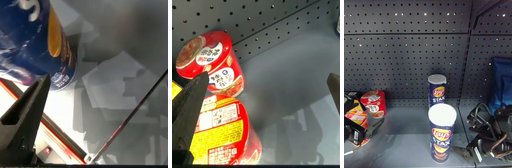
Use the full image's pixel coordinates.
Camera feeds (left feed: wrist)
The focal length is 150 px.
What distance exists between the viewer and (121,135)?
17.5 cm

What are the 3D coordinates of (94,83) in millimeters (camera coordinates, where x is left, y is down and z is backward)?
(-14, 0, -193)

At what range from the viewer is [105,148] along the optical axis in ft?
0.57

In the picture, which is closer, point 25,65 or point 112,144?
point 25,65

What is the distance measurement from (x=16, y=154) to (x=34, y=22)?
0.215 feet

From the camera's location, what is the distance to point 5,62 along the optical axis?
97 mm

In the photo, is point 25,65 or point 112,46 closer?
point 25,65

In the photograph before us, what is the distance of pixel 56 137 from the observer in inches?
7.25

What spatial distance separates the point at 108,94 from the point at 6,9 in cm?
14.2

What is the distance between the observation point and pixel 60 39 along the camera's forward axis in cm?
12.5

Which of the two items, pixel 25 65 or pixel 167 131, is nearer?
pixel 25 65

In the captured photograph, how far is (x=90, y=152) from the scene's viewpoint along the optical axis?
0.17 meters

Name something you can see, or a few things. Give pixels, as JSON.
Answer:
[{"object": "red strip", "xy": [16, 95]}]

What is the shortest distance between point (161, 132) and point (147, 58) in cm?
9.5

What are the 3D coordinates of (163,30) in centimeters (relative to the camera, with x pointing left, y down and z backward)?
(-11.1, -7.4, -20.2)

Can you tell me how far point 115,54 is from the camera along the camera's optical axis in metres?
0.20

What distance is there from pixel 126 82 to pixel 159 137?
75 mm

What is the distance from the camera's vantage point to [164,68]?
18.9cm
